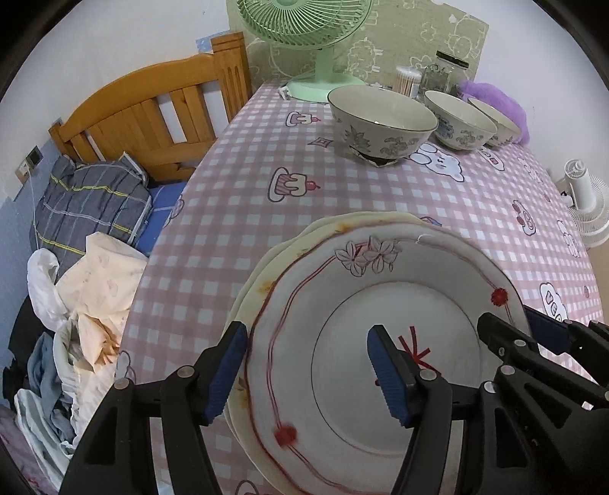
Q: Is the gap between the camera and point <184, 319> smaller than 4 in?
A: Nope.
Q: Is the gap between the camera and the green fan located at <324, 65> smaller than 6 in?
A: Nope.
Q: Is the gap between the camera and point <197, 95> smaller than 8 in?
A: Nope.
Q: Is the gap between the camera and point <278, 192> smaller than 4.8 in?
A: Nope.
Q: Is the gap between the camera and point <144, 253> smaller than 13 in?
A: Nope.
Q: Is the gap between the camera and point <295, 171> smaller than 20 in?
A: Yep.
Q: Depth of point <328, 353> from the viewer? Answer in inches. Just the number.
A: 4.9
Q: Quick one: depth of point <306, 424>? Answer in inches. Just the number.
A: 3.8
